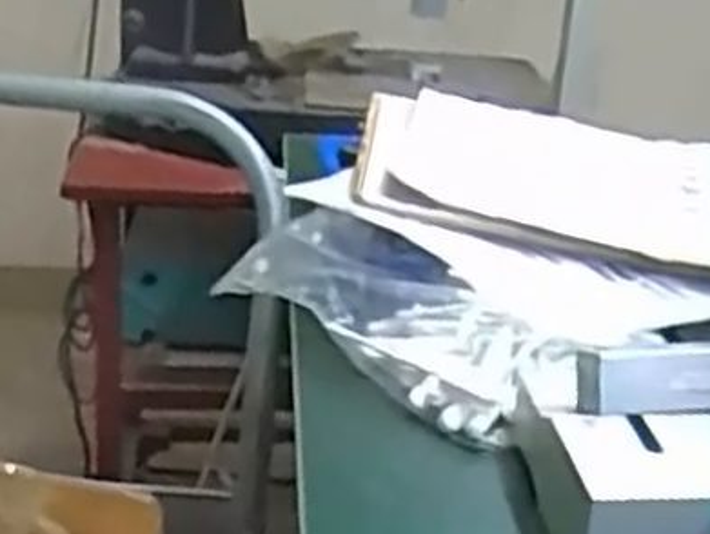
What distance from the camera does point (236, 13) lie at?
1.601 meters

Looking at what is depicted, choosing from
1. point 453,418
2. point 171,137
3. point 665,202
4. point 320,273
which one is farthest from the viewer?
point 171,137

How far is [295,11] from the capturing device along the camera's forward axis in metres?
1.672

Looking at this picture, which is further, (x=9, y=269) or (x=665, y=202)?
(x=9, y=269)

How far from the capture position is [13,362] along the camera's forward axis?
2.349 m

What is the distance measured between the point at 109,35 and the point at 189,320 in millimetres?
384

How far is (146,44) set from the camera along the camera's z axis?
1617 millimetres

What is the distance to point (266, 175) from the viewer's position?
1.055 meters

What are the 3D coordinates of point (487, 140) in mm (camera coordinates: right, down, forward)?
(117, -111, 1118)

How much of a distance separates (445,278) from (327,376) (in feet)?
0.341

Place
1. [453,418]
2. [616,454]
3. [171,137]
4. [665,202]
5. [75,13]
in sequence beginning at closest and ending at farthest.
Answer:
[616,454], [453,418], [665,202], [171,137], [75,13]

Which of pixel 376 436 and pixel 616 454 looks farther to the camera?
pixel 376 436

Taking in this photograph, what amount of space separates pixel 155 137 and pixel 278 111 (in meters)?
0.154

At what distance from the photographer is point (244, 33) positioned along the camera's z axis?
1604 mm

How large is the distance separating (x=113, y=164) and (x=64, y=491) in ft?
2.709

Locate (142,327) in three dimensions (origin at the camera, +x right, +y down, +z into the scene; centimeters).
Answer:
(-26.9, 7.8, 162.1)

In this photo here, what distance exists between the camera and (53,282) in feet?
7.653

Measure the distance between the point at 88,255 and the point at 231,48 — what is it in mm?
311

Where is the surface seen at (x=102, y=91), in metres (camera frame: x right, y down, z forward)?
(-0.211, -0.146, 1.081)

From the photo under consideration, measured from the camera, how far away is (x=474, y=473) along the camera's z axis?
74.3 cm

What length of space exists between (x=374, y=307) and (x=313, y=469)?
0.158m

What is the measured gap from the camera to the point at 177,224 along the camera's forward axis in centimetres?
159.6

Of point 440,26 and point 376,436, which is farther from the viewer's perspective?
point 440,26
